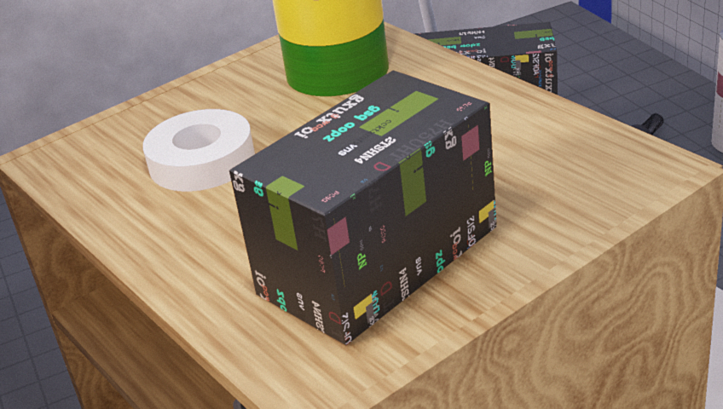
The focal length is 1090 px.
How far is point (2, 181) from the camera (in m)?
0.746
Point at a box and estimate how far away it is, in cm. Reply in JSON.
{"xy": [367, 202], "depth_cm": 52.2}
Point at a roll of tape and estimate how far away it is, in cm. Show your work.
Position in the image: (200, 163)
Endpoints: (147, 160), (251, 139)
Apparent span = √((251 − 147)² + (160 − 139)²) = 106 px
Real span ≈ 6.7 cm
Distance from the camera = focal length × real span / apparent span = 1090 × 6.7 / 106 = 68.9 cm
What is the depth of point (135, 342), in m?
0.774
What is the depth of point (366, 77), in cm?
76.5
